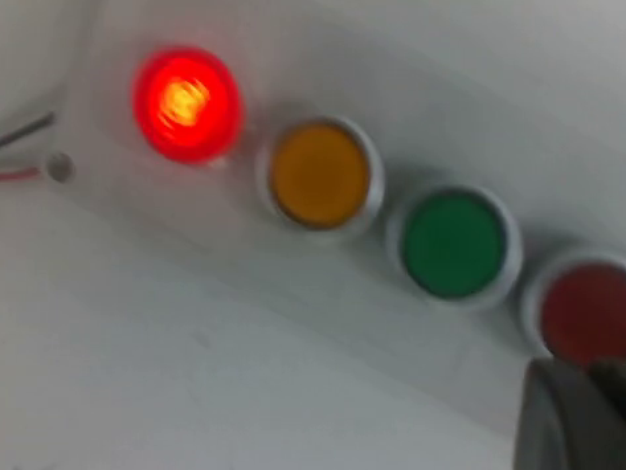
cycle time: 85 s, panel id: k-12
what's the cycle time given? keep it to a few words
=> 85 s
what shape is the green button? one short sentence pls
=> it's round.
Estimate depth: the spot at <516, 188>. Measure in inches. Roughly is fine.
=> 8 inches
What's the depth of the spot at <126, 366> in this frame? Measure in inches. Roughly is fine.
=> 11 inches
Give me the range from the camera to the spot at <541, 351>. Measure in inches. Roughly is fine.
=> 7 inches
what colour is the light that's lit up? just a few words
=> bright red
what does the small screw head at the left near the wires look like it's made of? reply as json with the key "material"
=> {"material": "metal"}
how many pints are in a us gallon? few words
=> 8 pints
